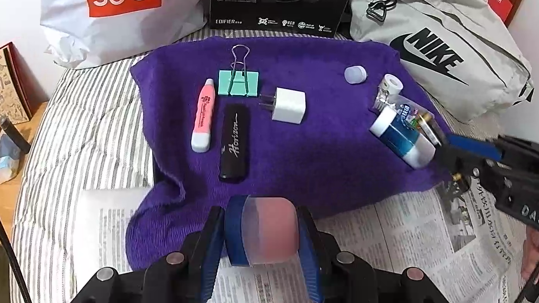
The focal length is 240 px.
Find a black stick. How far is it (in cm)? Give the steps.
Pixel: (235, 143)
Edge pixels: (220, 142), (248, 144)
Apparent size = sqrt((248 - 220)**2 + (144 - 142)**2) = 28 px
Real size ~ 2.4 cm
Distance = focal length * real size / apparent size = 240 * 2.4 / 28 = 20.6 cm
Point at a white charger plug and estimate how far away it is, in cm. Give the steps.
Pixel: (288, 106)
Edge pixels: (279, 120), (285, 88)
Apparent size = sqrt((285 - 279)**2 + (120 - 88)**2) = 33 px
Real size ~ 3.2 cm
Distance = focal length * real size / apparent size = 240 * 3.2 / 33 = 23.3 cm
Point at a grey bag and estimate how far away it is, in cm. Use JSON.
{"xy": [437, 46], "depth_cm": 26.2}
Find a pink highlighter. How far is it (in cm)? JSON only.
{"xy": [202, 116], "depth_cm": 21.2}
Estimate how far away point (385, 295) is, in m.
0.061
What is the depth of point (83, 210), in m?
0.161
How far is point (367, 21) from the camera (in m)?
0.317
